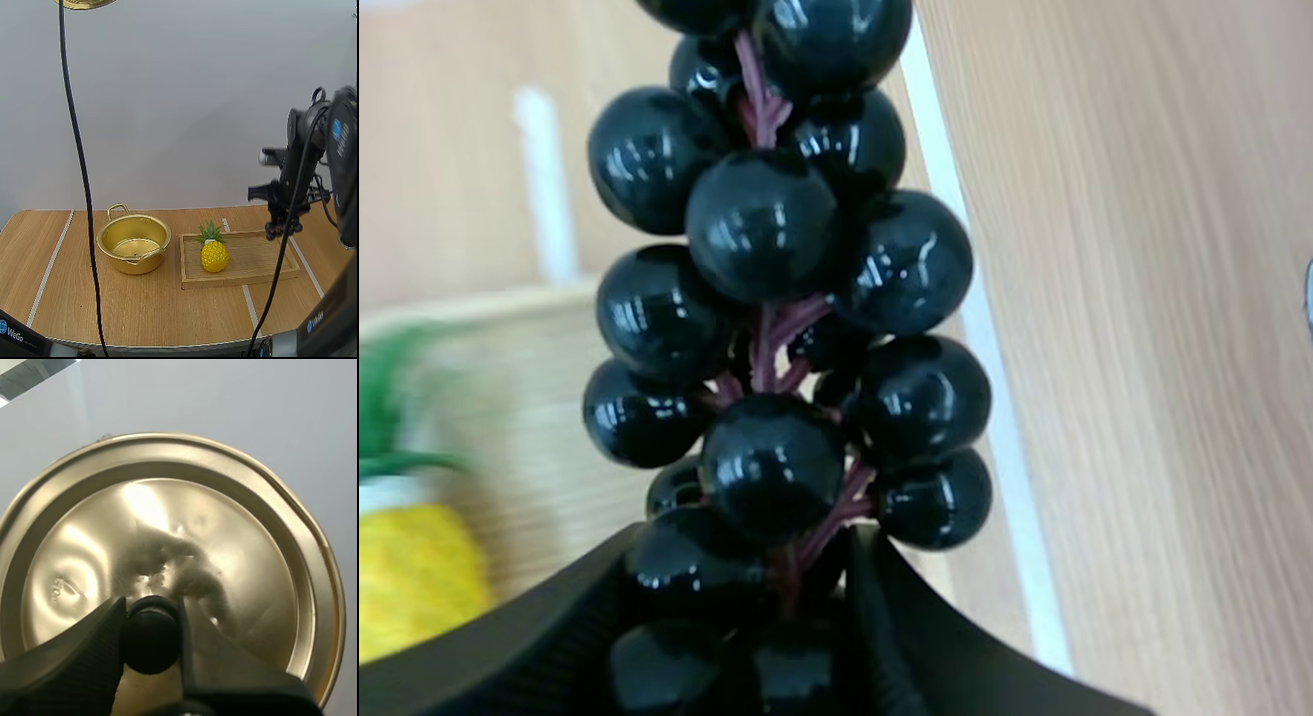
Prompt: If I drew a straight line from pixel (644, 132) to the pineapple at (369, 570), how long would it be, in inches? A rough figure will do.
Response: 7 inches

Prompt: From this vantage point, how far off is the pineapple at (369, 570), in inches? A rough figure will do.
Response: 7 inches

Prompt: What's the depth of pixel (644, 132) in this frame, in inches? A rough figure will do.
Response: 4 inches

